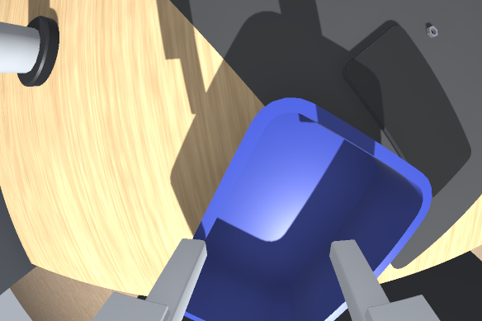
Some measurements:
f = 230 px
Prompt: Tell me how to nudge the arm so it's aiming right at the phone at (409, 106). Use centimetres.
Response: Right 11.6 cm, up 7.9 cm

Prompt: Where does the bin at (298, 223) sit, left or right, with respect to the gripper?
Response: Right

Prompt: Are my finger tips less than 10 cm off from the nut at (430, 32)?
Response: No

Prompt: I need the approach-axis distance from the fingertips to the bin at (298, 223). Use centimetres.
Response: About 7.5 cm

